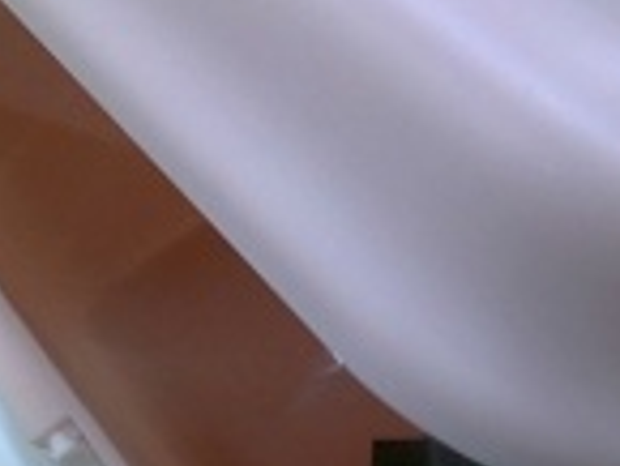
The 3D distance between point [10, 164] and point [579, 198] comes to 233 millimetres.
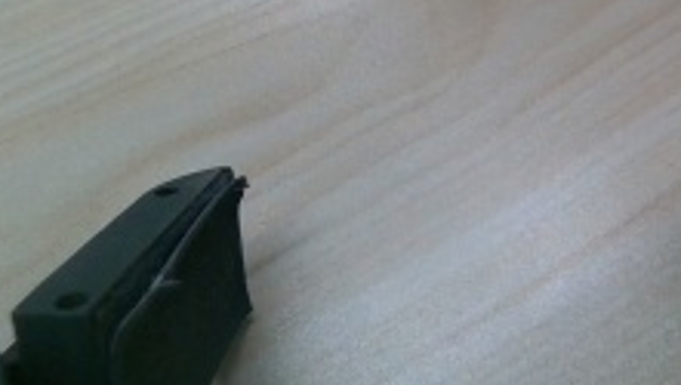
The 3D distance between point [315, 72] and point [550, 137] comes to 45 millimetres.
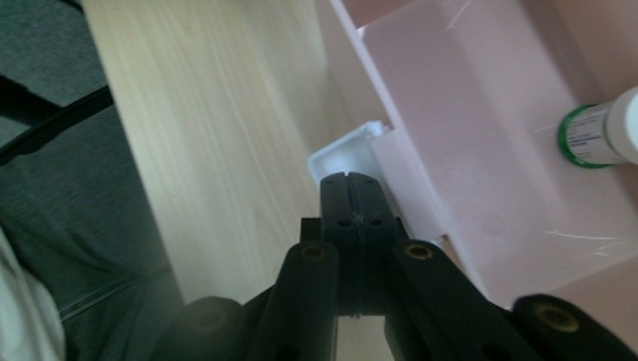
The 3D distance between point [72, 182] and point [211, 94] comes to 189 millimetres.
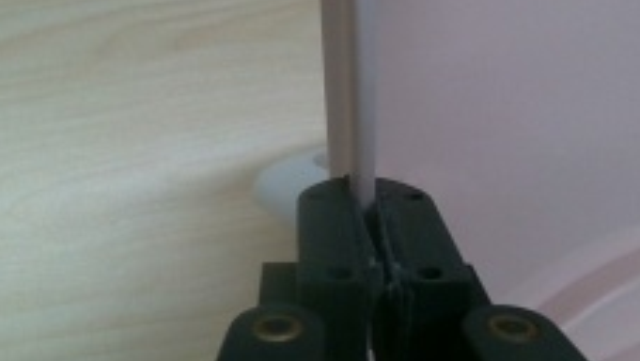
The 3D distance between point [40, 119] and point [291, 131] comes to 112 millimetres.
